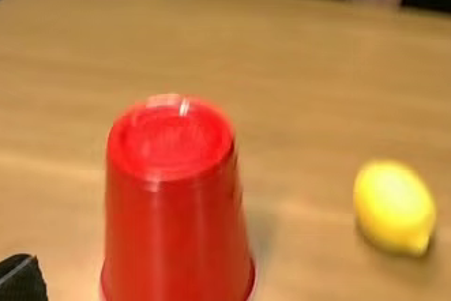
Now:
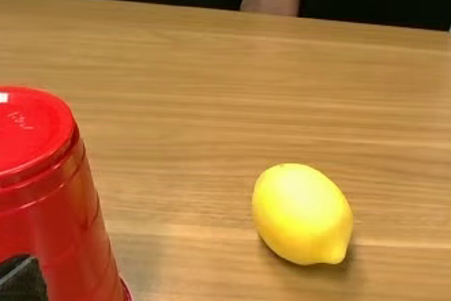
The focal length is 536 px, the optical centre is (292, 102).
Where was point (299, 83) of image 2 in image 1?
[398, 80]
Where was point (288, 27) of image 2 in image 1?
[393, 23]
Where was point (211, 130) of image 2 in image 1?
[319, 120]
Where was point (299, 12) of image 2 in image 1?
[403, 1]
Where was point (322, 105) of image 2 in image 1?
[418, 103]
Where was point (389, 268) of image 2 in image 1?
out of view
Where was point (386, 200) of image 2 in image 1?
out of view
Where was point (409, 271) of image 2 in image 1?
out of view
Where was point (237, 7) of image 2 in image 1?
out of view
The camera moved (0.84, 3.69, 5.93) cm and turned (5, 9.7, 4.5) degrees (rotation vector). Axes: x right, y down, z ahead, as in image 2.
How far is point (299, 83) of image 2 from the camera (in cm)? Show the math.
In image 1: (398, 80)
Lens distortion: small
With the camera's turn undone = (398, 80) rotated by (-5, -9.7, -4.5) degrees = (306, 122)
Shift in y = 122 − 83 = 39 px
Pixels from centre = 122 − 102 = 20 px
Depth = (focal length × move down − pixels from centre × move ahead) ÷ shift = (536 × 3.69 − 20 × 5.93) ÷ 39 = (1977.84 − 118.6) ÷ 39 = 1859.24 ÷ 39 = 47.7 cm
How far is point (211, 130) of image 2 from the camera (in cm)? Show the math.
In image 1: (319, 120)
Lens distortion: small
With the camera's turn undone = (319, 120) rotated by (-5, -9.7, -4.5) degrees = (231, 169)
Shift in y = 169 − 130 = 39 px
Pixels from centre = 169 − 102 = 67 px
Depth = (focal length × move down − pixels from centre × move ahead) ÷ shift = (536 × 3.69 − 67 × 5.93) ÷ 39 = (1977.84 − 397.31) ÷ 39 = 1580.53 ÷ 39 = 40.5 cm
